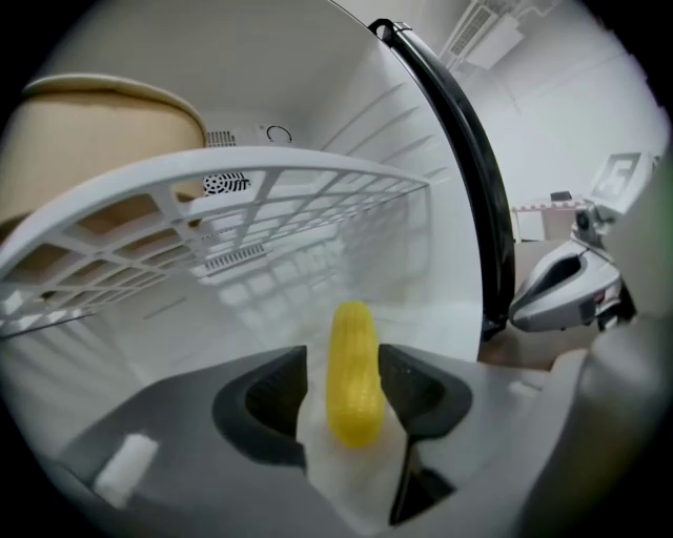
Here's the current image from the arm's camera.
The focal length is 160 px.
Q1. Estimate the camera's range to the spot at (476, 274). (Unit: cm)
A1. Roughly 16 centimetres.

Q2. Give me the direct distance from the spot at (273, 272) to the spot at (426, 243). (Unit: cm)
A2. They're about 21 centimetres apart.

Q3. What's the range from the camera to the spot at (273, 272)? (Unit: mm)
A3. It's roughly 216 millimetres from the lens.

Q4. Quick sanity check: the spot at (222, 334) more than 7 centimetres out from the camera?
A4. yes

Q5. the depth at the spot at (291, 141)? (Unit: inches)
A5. Somewhere near 9 inches.

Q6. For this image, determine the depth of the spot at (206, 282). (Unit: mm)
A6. Around 159 millimetres.

